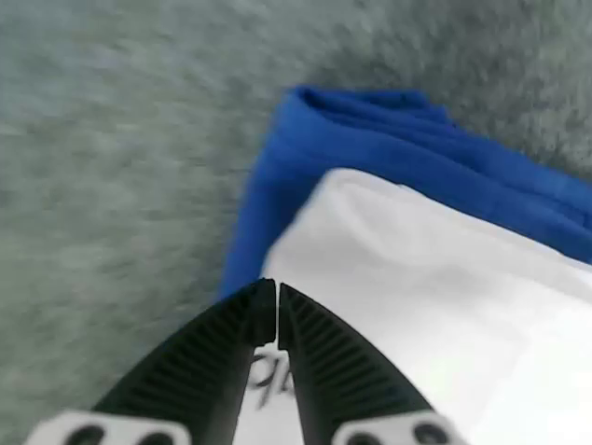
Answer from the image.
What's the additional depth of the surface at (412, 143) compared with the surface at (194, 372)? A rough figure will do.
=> 0.05 m
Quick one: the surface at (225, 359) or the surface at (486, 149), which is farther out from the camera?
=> the surface at (486, 149)
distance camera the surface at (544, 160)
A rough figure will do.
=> 0.16 m
